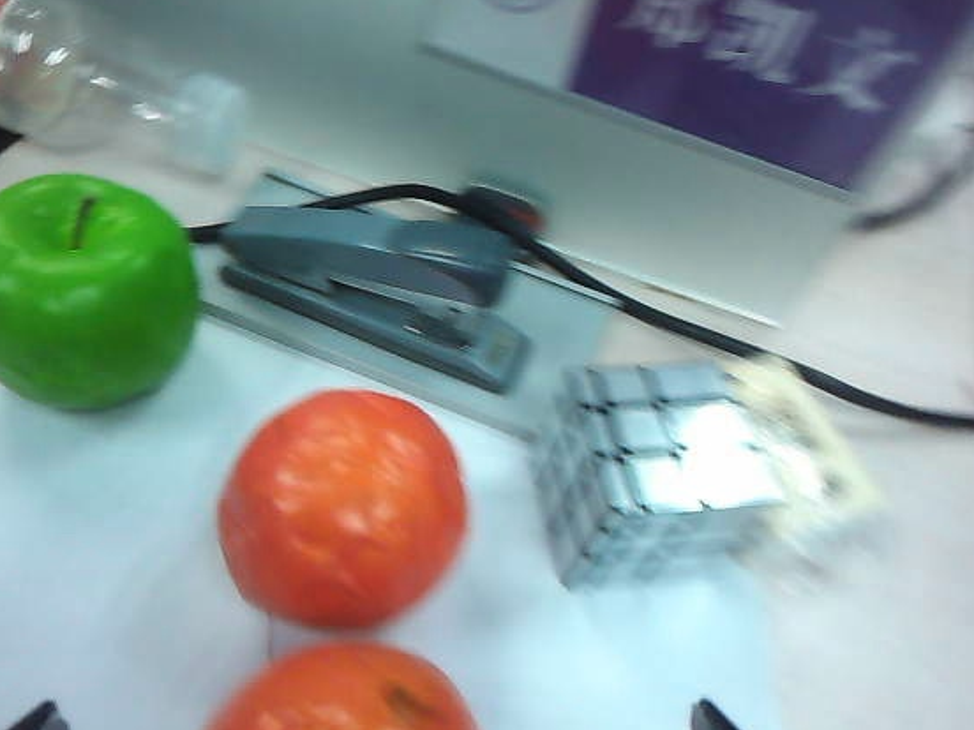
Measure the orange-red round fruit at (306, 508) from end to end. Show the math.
Physical span ~ 7.2 cm
Opposite edges: (219, 508), (464, 508)
Span in the image = 464 - 219 = 245 px
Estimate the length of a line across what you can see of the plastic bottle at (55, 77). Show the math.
Physical span ~ 6.0 cm
Opposite edges: (33, 137), (81, 10)
Span in the image = sqrt((81 - 33)**2 + (137 - 10)**2) = 136 px
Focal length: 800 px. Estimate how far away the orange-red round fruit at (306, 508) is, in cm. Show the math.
Distance = focal length * physical span / span in the image = 800 * 7.2 / 245 = 23.5 cm
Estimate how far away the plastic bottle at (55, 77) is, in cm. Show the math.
Distance = focal length * physical span / span in the image = 800 * 6.0 / 136 = 35.3 cm
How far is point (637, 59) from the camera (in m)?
0.298
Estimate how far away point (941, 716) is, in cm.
28.0
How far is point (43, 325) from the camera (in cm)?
25.3
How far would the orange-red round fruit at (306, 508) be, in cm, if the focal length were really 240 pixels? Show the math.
Distance = focal length * physical span / span in the image = 240 * 7.2 / 245 = 7.1 cm
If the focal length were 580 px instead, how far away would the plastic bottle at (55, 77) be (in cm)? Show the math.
Distance = focal length * physical span / span in the image = 580 * 6.0 / 136 = 25.6 cm
